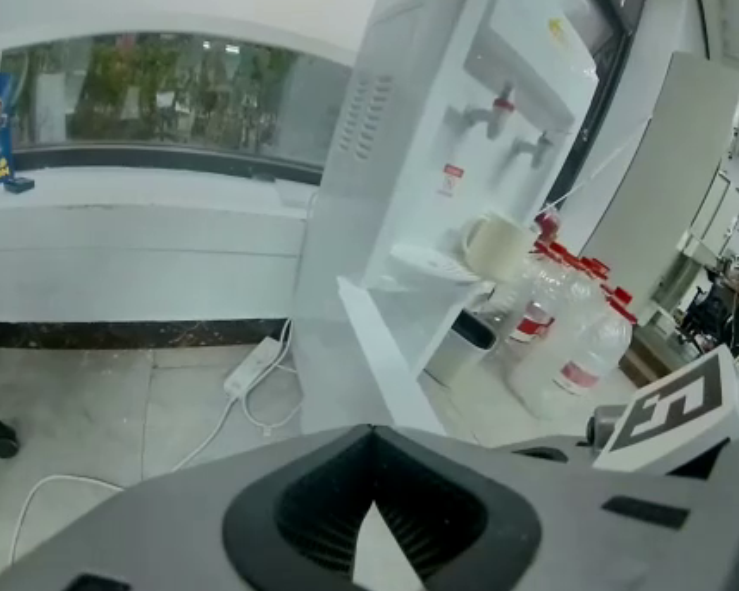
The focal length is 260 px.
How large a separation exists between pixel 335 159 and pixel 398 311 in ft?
1.318

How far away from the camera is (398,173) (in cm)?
27.0

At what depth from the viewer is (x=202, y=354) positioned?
611mm

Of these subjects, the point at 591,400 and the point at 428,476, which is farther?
the point at 591,400

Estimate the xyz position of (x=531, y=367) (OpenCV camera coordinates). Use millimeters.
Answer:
(588, 263, 838)

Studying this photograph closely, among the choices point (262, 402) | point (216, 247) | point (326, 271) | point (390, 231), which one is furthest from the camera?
point (262, 402)

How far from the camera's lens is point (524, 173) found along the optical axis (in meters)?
0.368

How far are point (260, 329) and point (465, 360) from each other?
58.9 cm

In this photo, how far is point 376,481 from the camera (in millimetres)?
95

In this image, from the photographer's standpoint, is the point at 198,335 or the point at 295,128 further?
the point at 295,128

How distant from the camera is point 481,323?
82.6 centimetres

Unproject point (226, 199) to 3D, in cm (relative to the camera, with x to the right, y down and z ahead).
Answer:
(-31.6, -21.4, 51.8)

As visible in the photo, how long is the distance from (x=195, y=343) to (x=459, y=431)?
30.27 inches

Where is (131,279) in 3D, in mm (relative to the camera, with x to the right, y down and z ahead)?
(-511, -35, 448)

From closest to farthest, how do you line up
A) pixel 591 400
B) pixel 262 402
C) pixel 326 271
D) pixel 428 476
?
pixel 428 476, pixel 326 271, pixel 262 402, pixel 591 400

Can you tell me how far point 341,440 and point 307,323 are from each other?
0.477 m

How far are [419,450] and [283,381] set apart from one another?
0.613 meters

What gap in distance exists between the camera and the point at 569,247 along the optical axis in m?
1.241

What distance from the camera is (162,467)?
0.373 metres

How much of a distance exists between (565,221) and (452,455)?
5.457 feet

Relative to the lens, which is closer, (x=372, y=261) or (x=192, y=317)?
(x=372, y=261)

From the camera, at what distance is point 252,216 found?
1.636 ft

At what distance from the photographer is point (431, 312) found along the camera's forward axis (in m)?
0.584
